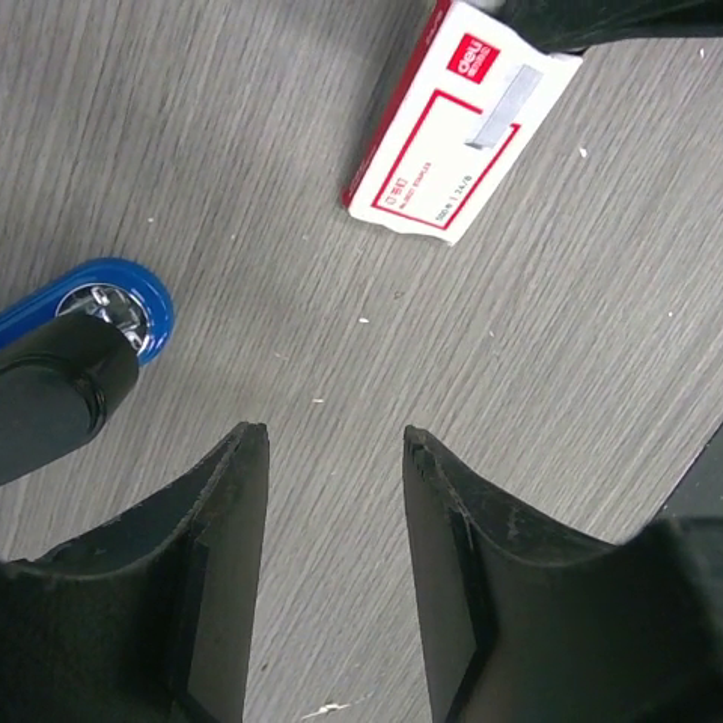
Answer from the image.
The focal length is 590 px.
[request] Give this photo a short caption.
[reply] Gripper above a grey tabletop
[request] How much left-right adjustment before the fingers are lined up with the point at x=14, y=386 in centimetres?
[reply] left 7.2 cm
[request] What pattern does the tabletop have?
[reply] Fine grey wood-grain streaks
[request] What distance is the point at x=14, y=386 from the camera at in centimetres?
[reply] 13.3 cm
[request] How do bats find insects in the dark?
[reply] Many bats make high-pitched calls and listen for the echoes.
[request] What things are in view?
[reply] A small printed box, a rounded blue object with shiny metal inside, some black objects and black gripper fingers are on or above a grey surface.
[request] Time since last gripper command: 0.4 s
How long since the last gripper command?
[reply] 0.4 s
